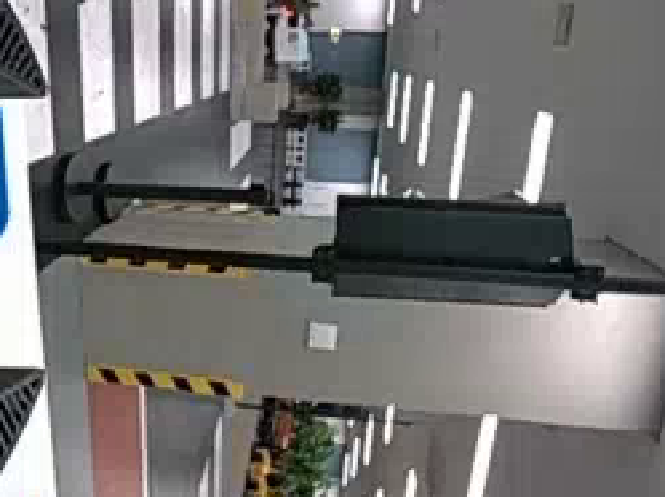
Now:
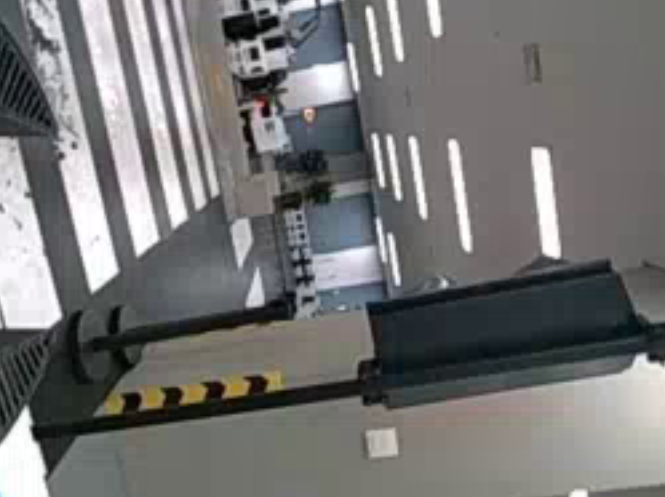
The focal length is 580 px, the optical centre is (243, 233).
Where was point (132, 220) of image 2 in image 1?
[137, 86]
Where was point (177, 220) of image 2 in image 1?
[181, 101]
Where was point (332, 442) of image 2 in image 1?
[279, 325]
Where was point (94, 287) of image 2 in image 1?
[89, 136]
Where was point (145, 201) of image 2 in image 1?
[154, 73]
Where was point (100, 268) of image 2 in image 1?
[98, 121]
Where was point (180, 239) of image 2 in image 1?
[180, 121]
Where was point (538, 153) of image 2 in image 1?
[542, 119]
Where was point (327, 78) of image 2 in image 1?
[363, 4]
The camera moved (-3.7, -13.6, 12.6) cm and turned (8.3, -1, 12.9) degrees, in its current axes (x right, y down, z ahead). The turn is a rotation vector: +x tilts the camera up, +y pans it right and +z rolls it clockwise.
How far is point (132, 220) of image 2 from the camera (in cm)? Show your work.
In image 1: (137, 86)
Lens distortion: small
Without the rotation = (137, 86) rotated by (-8.3, 1, -12.9) degrees = (130, 198)
Shift in y = 198 - 220 = -22 px
Pixels from centre = 198 - 233 = -35 px
Depth = (focal length × move down - pixels from centre × move ahead) / shift = (580 × (-13.6) - (-35) × 12.6) / (-22) = (-7888 - (-441)) / (-22) = -7447 / (-22) = 338.5 cm
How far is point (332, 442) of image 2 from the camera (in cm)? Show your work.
In image 1: (279, 325)
Lens distortion: small
Without the rotation = (279, 325) rotated by (-8.3, 1, -12.9) degrees = (320, 401)
Shift in y = 401 - 442 = -41 px
Pixels from centre = 401 - 233 = 168 px
Depth = (focal length × move down - pixels from centre × move ahead) / shift = (580 × (-13.6) - 168 × 12.6) / (-41) = (-7888 - 2116.8) / (-41) = -10004.8 / (-41) = 244.0 cm
